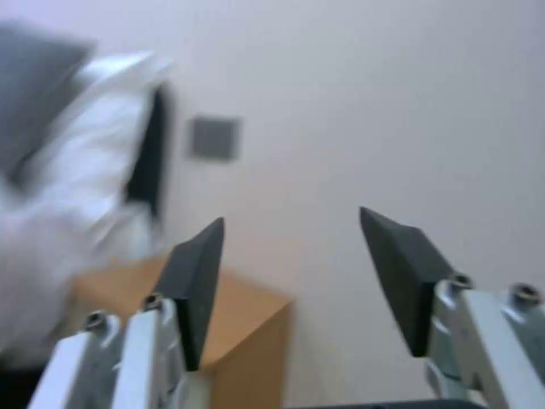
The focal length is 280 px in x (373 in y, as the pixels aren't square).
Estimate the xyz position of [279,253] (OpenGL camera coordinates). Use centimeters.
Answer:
(1.5, -8.6, -67.3)

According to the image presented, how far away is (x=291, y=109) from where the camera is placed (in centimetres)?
61.9

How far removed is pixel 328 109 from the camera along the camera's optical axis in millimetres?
587

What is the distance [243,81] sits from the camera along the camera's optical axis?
0.669 metres

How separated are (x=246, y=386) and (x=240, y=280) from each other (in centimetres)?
17.0

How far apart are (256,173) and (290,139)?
104 millimetres

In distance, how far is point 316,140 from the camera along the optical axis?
23.62 inches

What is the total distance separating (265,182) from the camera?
0.656 m

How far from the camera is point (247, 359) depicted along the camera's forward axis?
43.4cm

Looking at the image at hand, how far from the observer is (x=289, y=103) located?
0.620 m

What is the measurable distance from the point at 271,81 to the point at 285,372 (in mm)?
479

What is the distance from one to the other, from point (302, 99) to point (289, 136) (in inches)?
2.61

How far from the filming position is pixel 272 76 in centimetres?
63.2

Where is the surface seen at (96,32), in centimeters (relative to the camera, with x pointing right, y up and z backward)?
(-44.5, 32.8, -68.8)

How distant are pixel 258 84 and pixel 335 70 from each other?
0.181m

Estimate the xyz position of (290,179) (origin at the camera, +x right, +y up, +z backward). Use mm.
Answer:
(39, 47, -638)

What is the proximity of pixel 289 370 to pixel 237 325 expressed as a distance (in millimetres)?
208

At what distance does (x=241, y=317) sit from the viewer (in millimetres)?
464
